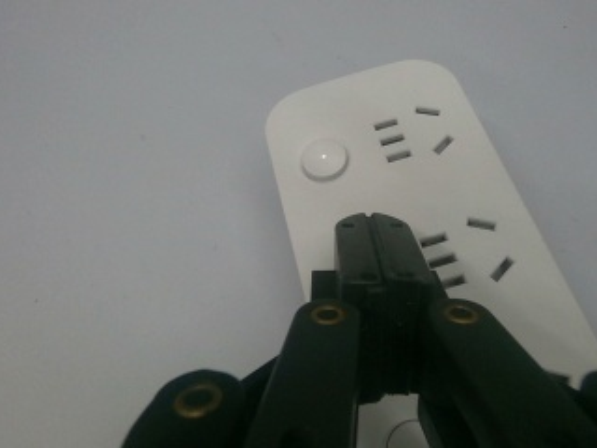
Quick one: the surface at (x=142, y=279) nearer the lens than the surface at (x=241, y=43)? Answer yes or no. Yes
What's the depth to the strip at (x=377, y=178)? 12.1 cm
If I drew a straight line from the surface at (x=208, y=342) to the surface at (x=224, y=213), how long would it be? 4.9 cm
